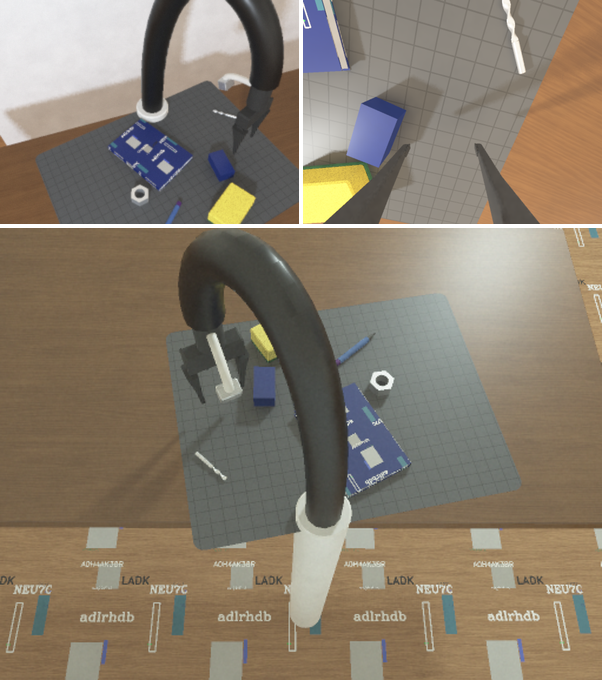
Prompt: Judging from the image, how far is pixel <473, 34> from the sponge seen at <331, 188>? Tell me briefly.
Response: ~0.229 m

Prompt: between the block seen at <375, 131> and pixel <425, 142> which is further from camera
Answer in a sentence.
Response: Pixel <425, 142> is more distant.

Prompt: From the camera, how far is pixel <453, 100>? Tell me briefly.
Response: Close to 0.168 m.

